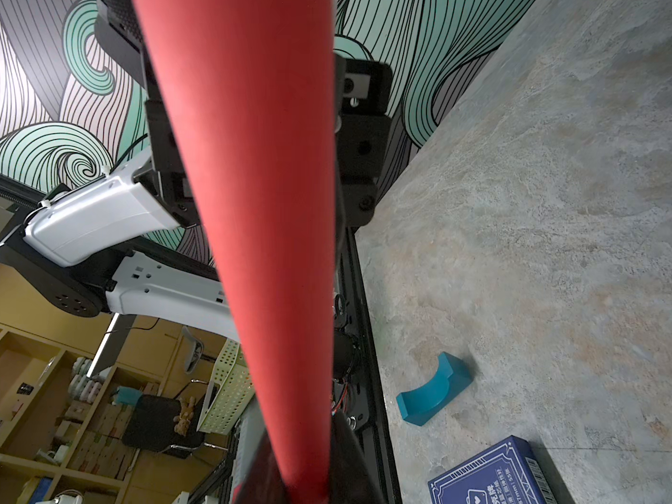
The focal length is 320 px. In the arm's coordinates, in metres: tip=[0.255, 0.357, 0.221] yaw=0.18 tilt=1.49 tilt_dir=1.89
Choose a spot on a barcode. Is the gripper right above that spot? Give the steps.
Barcode: pixel (531, 462)
Where the gripper would land: below the image
Gap right in the image ~ -0.050 m
Gap up in the image ~ 0.053 m
Image right, in the arm's axes = (cos(yaw), sin(yaw)) = (cos(0.18), sin(0.18)) = (0.984, 0.179)
Image up, in the arm's axes = (-sin(yaw), cos(yaw)) = (-0.179, 0.984)
Move = gap right * image right + gap up * image up = -0.050 * (0.984, 0.179) + 0.053 * (-0.179, 0.984) = (-0.059, 0.043) m
Goal = tip + move = (0.255, 0.357) + (-0.059, 0.043) = (0.196, 0.400) m
Length of the move = sqrt((-0.059)**2 + 0.043**2) = 0.073 m
Lined up (within 0.02 m)? 0.073 >= 0.02, so no
